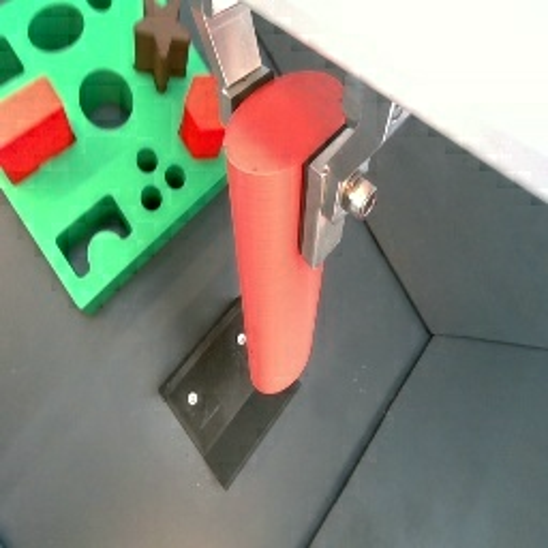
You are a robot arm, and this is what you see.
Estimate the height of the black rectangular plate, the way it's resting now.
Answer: The black rectangular plate rises 6.3 centimetres from the table.
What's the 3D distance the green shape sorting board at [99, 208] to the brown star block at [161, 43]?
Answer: The 3D distance between the green shape sorting board at [99, 208] and the brown star block at [161, 43] comes to 13.9 centimetres.
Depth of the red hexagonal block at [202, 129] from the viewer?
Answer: Looking through the camera, the red hexagonal block at [202, 129] is about 32.7 centimetres away.
